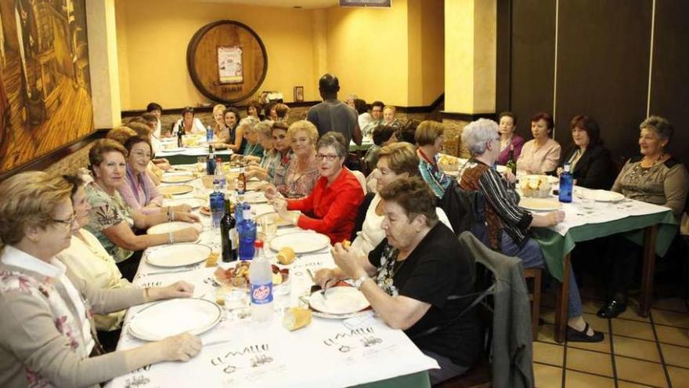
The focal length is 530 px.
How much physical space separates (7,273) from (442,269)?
135 cm

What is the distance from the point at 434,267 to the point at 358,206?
50.8 inches

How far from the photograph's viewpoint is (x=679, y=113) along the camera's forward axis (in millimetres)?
4328

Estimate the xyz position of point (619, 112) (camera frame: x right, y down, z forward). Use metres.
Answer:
(2.59, -0.77, 4.96)

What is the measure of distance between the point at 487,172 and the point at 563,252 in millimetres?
645

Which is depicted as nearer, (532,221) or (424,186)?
(424,186)

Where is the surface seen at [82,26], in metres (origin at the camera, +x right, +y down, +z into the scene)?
(-2.84, -1.81, 5.70)

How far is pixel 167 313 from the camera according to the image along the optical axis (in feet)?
6.18

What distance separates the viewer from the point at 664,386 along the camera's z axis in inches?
111

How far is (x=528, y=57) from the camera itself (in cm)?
603

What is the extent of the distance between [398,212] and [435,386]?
2.23ft

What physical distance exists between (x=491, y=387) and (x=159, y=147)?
5884mm

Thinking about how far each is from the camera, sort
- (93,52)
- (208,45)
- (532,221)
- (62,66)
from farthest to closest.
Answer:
1. (208,45)
2. (93,52)
3. (62,66)
4. (532,221)

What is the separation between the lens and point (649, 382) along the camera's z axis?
2.87 metres

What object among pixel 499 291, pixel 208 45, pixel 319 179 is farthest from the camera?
pixel 208 45

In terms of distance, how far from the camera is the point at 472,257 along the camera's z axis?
2.09 meters

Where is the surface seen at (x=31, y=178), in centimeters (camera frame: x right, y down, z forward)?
(-95, -5, 160)

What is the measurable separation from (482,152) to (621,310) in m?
1.60

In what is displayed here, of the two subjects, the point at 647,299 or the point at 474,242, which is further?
the point at 647,299

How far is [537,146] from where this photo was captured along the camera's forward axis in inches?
202

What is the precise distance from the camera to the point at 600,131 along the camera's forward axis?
204 inches

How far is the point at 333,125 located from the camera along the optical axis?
18.5 ft
